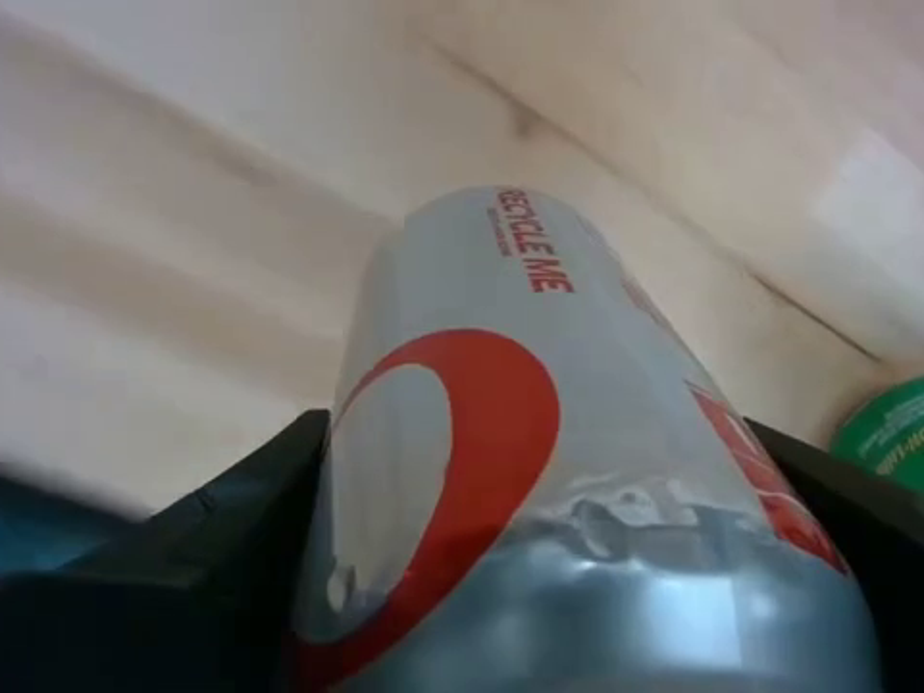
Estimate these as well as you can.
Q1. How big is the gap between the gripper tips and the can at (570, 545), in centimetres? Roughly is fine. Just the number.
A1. 5

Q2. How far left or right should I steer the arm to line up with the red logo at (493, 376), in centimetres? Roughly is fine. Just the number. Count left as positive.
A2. 1

